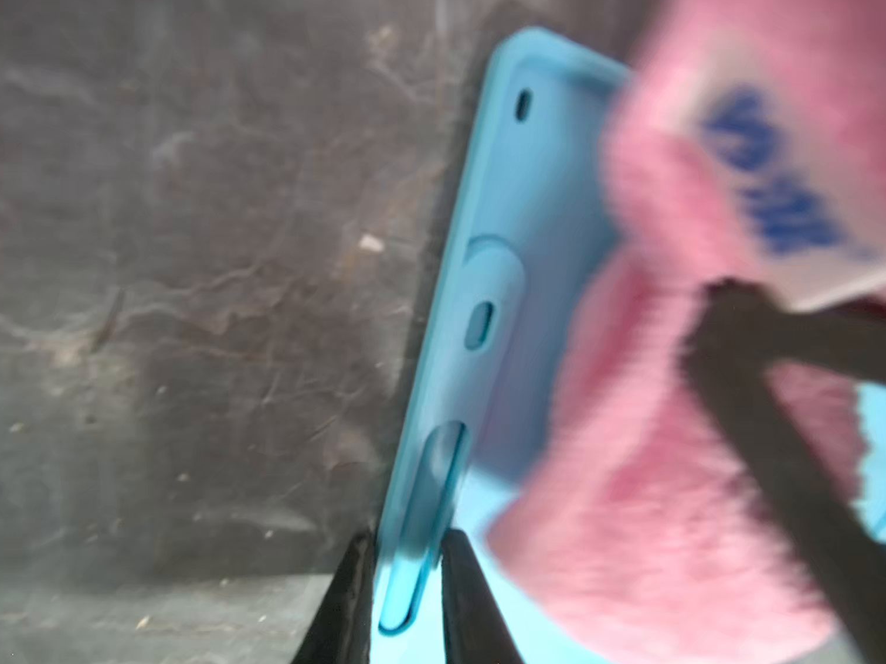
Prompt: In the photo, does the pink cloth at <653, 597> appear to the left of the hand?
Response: no

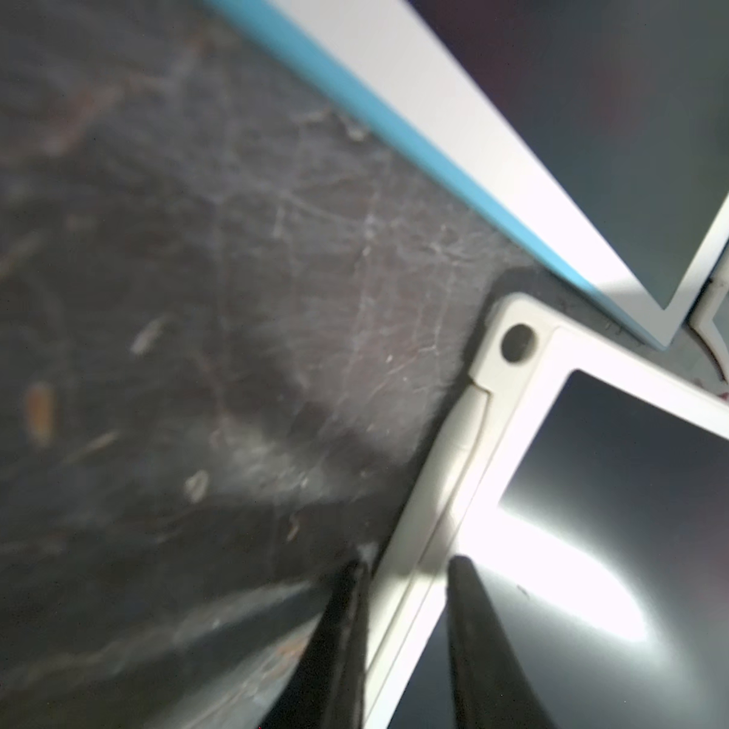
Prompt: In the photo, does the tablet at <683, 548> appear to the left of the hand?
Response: no

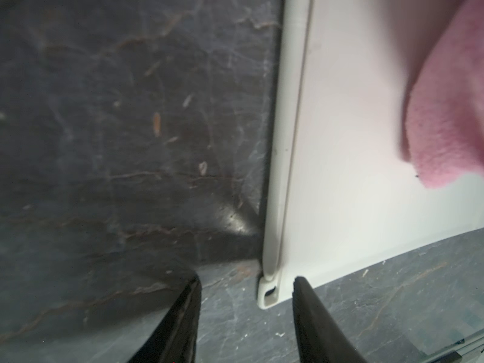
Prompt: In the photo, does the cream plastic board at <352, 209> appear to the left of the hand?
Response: no

